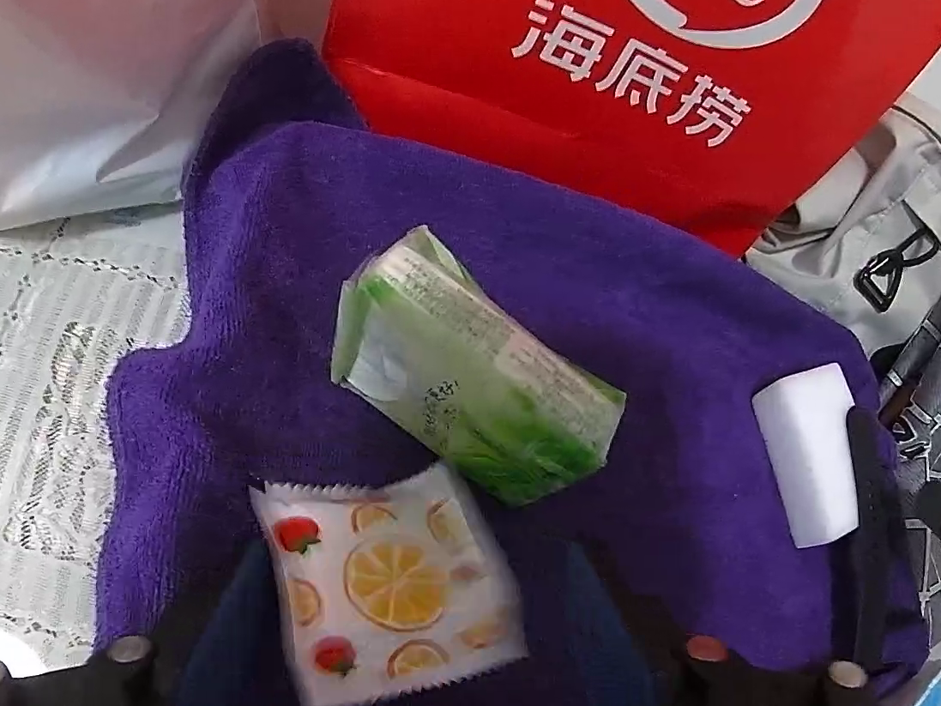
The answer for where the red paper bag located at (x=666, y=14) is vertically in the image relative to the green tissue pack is up.
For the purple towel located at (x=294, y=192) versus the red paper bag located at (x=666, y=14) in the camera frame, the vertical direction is down.
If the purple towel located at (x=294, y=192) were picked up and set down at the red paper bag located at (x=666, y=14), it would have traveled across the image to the right.
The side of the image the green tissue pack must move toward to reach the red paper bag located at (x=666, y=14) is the right.
